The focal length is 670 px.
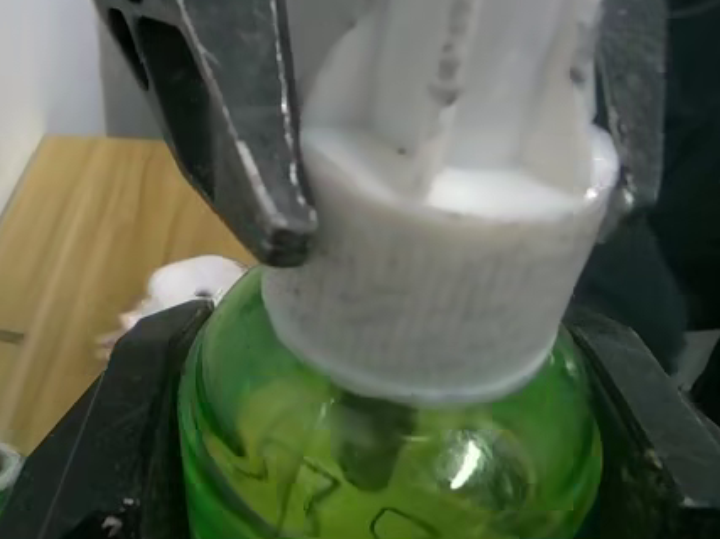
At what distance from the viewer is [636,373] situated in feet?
0.234

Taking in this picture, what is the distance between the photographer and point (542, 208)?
0.057 m

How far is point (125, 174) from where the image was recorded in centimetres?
50.2

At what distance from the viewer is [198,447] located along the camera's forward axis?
6.3cm

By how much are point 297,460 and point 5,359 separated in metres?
0.356

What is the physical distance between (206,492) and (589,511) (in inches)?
1.52

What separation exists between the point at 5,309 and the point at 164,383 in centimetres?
36.9

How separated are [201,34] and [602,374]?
51mm

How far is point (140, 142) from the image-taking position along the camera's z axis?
21.16 inches

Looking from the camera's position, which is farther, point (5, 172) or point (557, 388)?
point (5, 172)

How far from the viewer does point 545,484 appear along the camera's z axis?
63 mm

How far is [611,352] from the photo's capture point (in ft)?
0.239

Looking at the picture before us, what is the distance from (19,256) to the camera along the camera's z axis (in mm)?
417

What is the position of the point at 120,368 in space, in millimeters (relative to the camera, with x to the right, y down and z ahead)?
(-26, 10, 70)

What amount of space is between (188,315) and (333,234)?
27mm

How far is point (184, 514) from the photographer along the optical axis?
0.226 ft

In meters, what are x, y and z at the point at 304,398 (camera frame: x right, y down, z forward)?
(-0.005, 0.011, 0.058)

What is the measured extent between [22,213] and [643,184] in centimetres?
46.3

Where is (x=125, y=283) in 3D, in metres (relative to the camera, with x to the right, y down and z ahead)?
(-0.149, 0.009, 0.415)

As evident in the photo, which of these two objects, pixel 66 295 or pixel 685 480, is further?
pixel 66 295

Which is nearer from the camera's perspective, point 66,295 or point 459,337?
point 459,337
